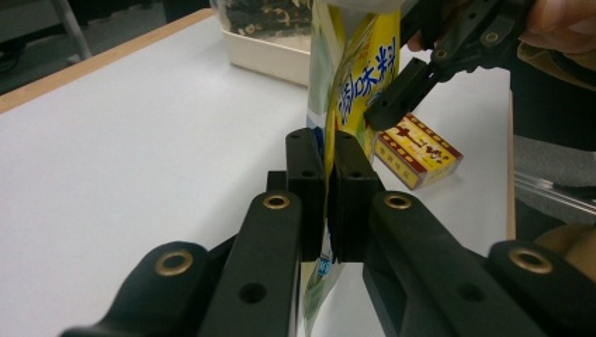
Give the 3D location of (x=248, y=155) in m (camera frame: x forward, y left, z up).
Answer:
(0.305, 0.050, 0.014)

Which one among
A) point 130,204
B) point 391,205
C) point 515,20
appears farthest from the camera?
point 130,204

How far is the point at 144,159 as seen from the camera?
0.29 metres

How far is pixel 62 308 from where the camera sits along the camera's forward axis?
0.20 meters

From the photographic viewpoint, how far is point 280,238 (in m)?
0.07

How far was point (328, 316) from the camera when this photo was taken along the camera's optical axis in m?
0.20

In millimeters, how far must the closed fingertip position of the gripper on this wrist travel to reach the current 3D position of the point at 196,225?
170

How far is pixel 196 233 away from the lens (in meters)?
0.24

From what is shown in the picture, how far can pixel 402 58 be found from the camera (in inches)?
18.69

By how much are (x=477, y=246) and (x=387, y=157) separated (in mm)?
108

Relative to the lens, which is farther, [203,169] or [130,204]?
[203,169]

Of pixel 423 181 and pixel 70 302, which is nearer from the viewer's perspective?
pixel 70 302

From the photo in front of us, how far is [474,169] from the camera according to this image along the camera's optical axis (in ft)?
1.02

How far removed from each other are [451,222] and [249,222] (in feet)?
0.80

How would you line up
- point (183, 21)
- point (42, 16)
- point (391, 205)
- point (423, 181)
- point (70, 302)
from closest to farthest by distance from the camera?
point (391, 205) → point (70, 302) → point (423, 181) → point (183, 21) → point (42, 16)

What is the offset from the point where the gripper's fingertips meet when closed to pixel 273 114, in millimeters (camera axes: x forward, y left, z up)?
(250, 33, 59)

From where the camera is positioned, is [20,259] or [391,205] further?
[20,259]

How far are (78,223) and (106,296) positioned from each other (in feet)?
0.24

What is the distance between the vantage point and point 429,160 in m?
0.28

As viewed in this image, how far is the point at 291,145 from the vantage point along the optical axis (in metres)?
0.10

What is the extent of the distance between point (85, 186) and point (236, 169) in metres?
0.13

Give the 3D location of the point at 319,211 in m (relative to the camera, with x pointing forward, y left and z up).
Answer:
(0.088, -0.006, -0.012)

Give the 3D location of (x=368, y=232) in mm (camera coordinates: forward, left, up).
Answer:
(83, -19, -17)

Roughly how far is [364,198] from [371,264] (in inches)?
0.71

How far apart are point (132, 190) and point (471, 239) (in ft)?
0.96

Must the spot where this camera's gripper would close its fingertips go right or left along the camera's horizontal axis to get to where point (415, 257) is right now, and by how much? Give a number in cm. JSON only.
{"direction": "right", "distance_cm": 1.8}

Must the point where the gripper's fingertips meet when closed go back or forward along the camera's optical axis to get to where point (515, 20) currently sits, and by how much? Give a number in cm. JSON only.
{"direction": "forward", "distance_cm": 3.4}
